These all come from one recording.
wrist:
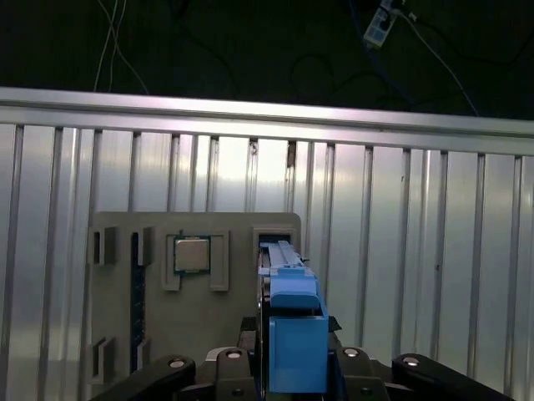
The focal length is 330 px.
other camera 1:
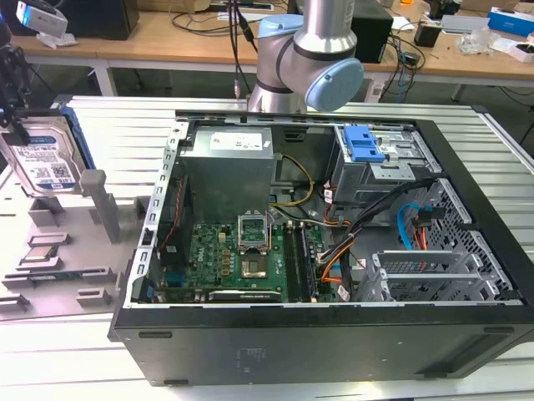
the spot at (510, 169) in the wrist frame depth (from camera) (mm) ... 346
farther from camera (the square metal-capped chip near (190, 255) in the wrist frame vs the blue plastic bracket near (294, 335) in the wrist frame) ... square metal-capped chip
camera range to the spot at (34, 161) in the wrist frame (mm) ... 337
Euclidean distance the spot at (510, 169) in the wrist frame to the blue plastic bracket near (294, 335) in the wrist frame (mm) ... 349
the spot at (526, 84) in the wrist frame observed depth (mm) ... 1206
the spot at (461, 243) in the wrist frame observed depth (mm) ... 344
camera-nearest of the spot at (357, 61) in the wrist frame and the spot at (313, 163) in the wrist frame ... spot at (313, 163) in the wrist frame
